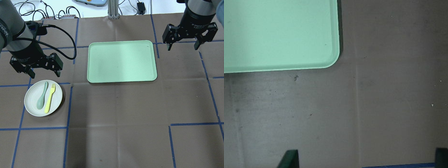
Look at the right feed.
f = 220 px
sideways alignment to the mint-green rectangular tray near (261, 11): 17.9 centimeters to the left
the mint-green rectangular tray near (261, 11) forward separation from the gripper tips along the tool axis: 27.6 centimeters
